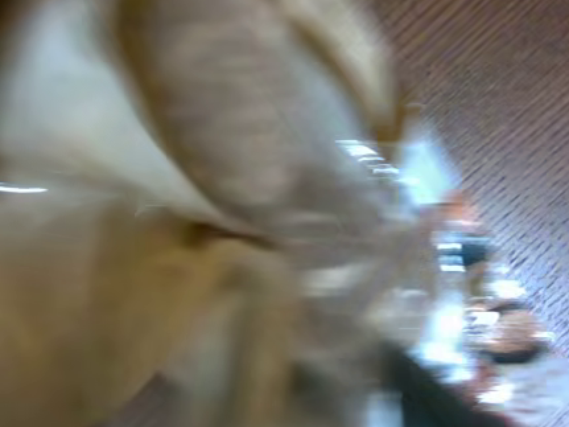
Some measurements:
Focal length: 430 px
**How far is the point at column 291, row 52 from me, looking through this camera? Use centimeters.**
12.1 centimetres

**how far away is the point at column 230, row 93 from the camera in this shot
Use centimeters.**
12.0 centimetres

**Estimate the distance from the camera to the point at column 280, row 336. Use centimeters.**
12.8 centimetres

